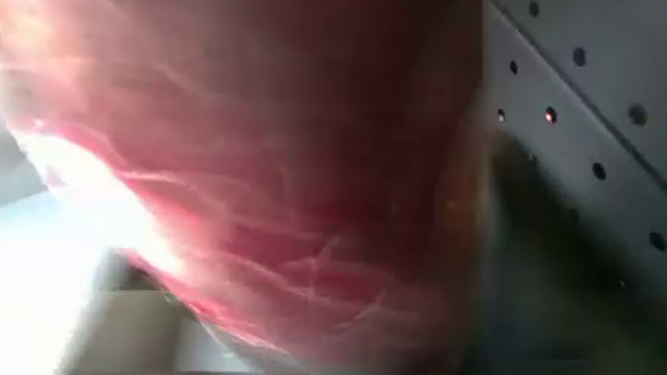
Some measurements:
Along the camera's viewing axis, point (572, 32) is 15 centimeters out.
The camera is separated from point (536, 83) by 18 centimeters.
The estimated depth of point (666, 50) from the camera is 12 centimeters.
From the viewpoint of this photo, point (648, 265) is 15 centimeters away.
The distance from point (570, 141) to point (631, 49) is 4 centimeters.
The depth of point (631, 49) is 13 centimeters.
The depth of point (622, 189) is 15 centimeters.
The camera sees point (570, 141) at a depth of 17 centimeters.
